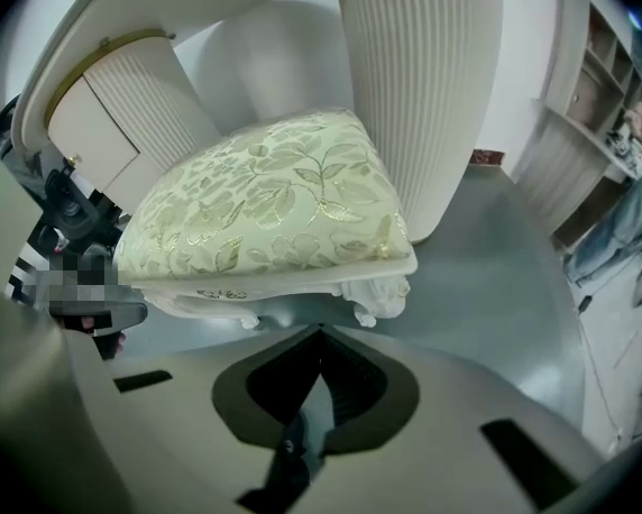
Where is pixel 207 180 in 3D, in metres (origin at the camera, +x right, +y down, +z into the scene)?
(-0.106, -0.070, 0.130)

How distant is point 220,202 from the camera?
0.110 metres

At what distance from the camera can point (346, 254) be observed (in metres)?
0.092

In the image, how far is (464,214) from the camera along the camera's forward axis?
524 millimetres

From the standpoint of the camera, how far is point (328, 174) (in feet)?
0.335

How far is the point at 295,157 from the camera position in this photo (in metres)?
0.117

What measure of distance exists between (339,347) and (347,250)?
0.053m

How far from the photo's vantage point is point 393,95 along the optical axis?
0.191m

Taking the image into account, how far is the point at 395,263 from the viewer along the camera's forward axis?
0.318 ft

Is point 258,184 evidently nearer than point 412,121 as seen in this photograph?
Yes

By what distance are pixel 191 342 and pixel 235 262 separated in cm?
65.8

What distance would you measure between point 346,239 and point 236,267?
0.225 ft

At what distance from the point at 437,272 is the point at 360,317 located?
283mm

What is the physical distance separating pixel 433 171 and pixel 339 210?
319 millimetres

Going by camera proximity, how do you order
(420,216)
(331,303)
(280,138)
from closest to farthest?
(280,138)
(420,216)
(331,303)

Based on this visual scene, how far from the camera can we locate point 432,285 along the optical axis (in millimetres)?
447

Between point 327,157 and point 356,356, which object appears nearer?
point 356,356

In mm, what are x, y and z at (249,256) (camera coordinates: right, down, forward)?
(-42, 0, 96)

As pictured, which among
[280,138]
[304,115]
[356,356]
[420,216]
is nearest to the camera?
[356,356]

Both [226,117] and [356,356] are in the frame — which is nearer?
[356,356]

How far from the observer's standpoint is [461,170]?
28.7 cm

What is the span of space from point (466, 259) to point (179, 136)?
2.837 ft

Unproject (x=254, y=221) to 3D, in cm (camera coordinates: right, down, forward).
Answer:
(-4.0, -2.1, 9.7)
